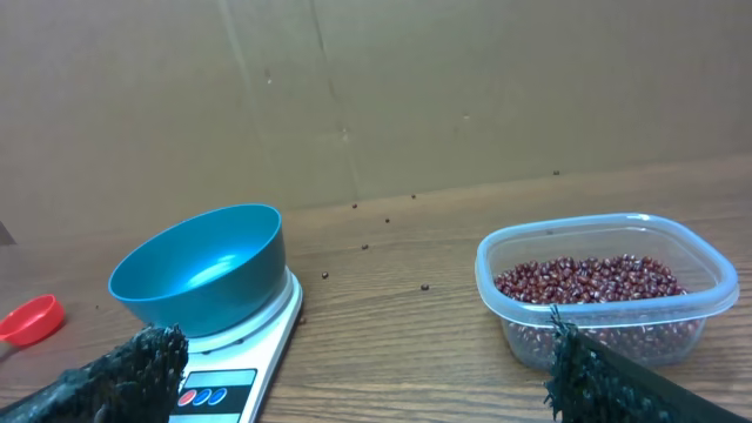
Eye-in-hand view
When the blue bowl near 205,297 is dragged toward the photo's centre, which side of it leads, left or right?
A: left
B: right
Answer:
B
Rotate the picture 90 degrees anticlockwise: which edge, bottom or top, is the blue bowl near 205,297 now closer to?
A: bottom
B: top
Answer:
A
